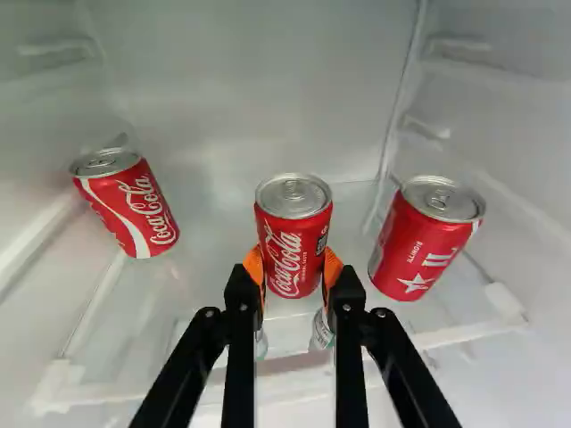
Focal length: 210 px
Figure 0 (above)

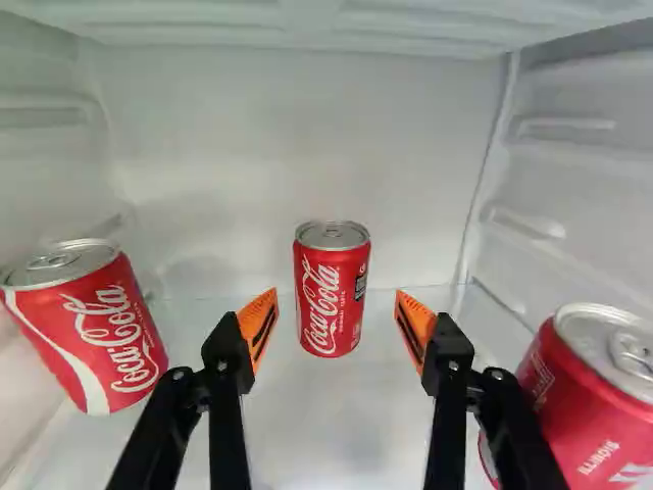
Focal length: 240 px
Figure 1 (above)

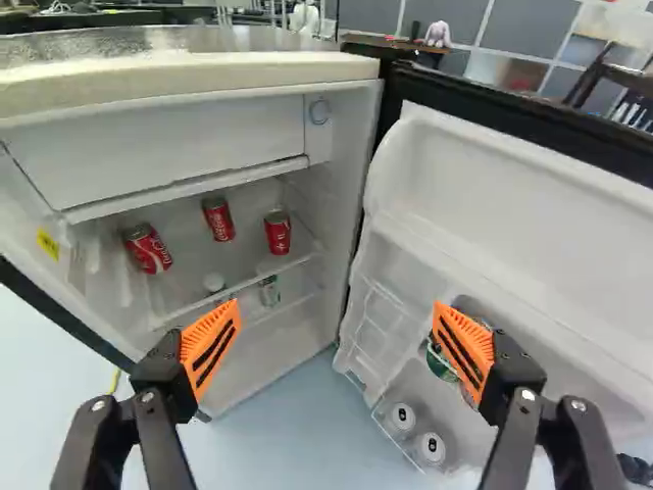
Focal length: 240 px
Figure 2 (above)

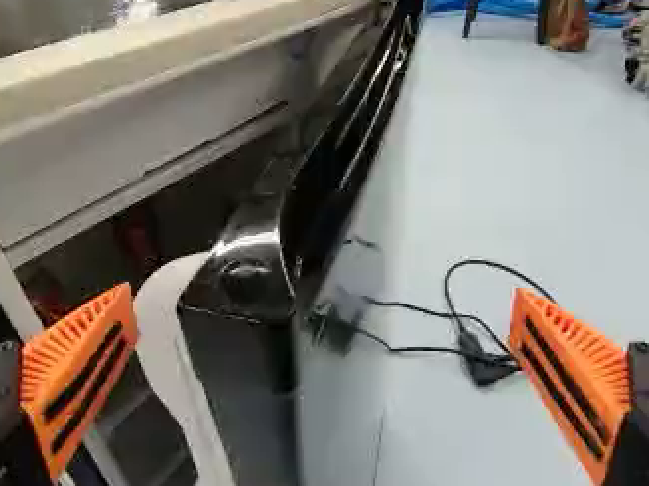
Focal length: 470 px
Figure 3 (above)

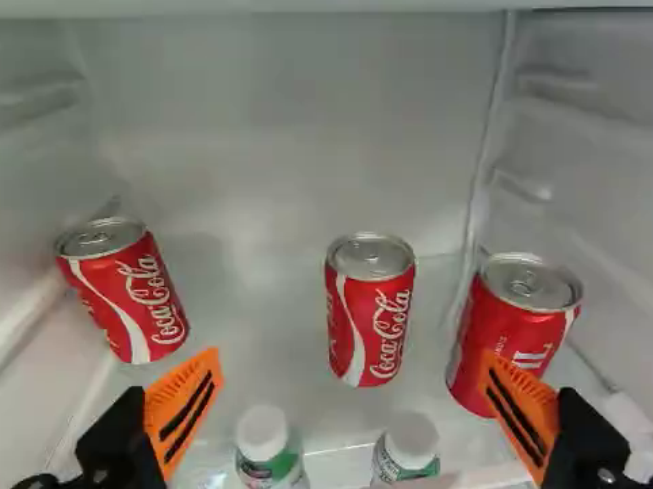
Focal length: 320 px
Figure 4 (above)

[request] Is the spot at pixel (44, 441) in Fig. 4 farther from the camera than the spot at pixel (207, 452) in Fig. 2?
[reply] No.
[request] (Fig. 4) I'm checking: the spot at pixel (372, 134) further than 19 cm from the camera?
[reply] Yes.
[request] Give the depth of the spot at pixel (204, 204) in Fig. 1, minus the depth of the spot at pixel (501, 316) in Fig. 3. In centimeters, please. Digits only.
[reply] -93.7
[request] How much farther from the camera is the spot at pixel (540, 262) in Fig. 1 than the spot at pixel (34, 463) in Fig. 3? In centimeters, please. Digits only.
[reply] 10.3
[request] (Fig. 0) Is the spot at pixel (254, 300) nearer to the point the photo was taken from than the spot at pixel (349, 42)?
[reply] Yes.
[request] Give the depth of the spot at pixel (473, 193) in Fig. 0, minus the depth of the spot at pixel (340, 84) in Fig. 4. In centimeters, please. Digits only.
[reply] -15.9
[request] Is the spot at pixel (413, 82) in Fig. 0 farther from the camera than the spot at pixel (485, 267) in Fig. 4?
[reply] Yes.
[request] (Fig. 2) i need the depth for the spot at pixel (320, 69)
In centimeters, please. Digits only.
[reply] 26.2
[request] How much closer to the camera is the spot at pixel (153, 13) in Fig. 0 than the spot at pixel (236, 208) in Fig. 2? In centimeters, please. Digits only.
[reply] 49.8
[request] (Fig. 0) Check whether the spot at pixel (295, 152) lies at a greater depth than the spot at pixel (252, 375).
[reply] Yes.
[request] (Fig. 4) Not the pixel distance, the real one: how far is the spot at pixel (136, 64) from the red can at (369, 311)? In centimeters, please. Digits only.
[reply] 27.6
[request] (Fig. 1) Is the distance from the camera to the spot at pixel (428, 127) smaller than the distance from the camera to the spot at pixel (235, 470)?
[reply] No.
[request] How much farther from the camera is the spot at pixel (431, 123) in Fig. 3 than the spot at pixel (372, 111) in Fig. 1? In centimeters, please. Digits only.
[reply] 175.5
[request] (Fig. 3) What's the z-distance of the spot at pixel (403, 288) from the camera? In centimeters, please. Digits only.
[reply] 125.3
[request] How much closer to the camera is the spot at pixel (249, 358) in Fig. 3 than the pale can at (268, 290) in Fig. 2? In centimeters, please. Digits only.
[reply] 46.4
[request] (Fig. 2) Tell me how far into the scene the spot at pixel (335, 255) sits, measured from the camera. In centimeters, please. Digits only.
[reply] 60.1
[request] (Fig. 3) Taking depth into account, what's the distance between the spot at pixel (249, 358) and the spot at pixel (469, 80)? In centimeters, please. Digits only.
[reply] 246.1
